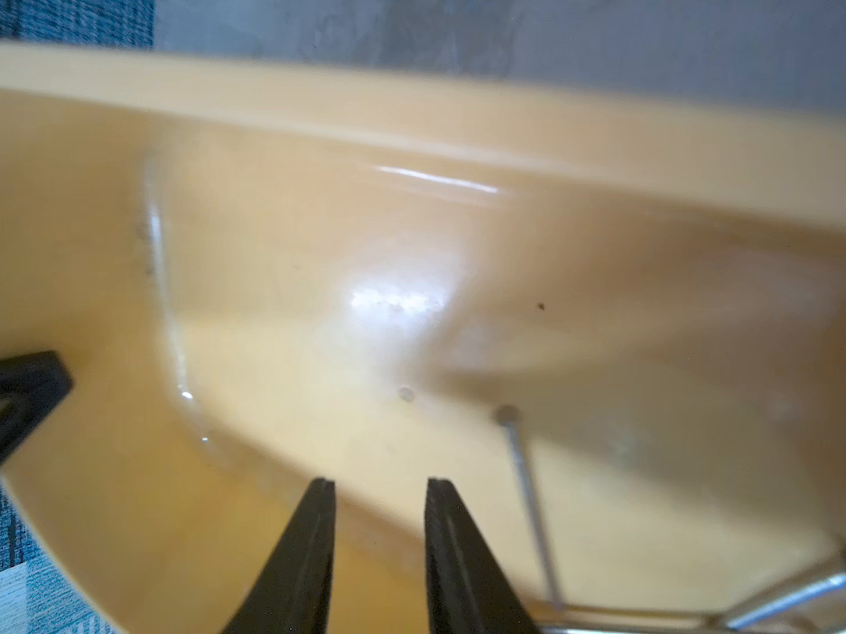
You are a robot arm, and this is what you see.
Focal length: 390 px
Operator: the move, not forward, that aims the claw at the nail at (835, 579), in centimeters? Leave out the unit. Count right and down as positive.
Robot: +11.3, +1.7
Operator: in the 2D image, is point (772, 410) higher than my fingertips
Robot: yes
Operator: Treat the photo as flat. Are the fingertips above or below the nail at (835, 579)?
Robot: above
